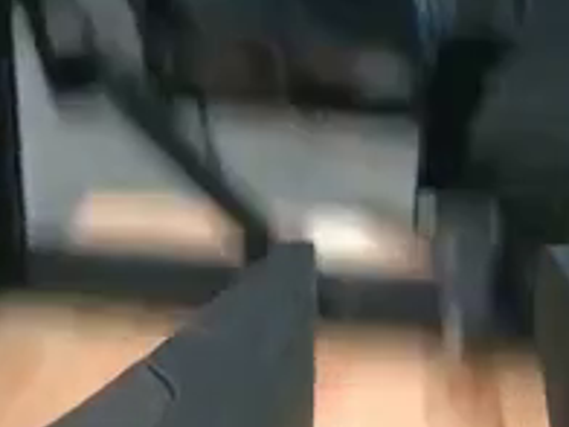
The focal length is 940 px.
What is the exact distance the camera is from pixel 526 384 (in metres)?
0.572

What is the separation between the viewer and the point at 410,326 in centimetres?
62.0

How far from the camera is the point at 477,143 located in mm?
564

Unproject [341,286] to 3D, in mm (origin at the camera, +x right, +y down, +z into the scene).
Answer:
(39, 48, 632)

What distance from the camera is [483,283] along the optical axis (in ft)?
2.046

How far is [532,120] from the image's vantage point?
54.7 centimetres

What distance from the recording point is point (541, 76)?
54.5cm

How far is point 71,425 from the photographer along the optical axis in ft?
0.224

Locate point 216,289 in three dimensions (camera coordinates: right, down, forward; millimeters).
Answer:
(-44, 50, 641)

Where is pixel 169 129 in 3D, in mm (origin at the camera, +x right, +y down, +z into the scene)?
(-70, -53, 588)

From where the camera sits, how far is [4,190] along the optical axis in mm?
623

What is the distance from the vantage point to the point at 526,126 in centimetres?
54.8
